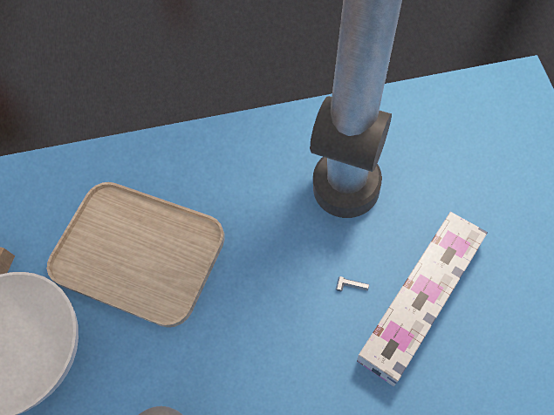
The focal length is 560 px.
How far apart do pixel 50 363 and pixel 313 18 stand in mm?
1333

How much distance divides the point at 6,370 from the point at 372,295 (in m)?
0.414

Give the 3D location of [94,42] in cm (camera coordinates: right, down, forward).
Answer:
(-54.8, -49.7, 169.9)

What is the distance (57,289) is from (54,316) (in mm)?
55

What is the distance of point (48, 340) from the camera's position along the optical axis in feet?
2.080

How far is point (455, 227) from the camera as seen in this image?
62.2 cm

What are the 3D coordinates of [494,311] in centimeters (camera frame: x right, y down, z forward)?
(23.7, 11.4, 61.6)

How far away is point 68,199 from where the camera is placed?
715mm

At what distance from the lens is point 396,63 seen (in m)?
1.584

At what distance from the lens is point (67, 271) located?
0.669 m

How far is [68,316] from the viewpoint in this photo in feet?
2.041

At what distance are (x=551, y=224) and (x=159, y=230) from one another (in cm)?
46.2

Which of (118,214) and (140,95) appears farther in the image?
(140,95)

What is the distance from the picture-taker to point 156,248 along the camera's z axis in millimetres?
674

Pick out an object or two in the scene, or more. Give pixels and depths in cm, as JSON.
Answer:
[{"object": "box", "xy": [420, 299], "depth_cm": 59.0}, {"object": "hex key", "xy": [350, 283], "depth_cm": 63.4}, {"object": "tray", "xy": [137, 254], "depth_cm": 67.2}]

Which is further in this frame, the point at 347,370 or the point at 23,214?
the point at 23,214

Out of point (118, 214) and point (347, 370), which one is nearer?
point (347, 370)

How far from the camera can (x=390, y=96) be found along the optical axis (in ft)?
2.451
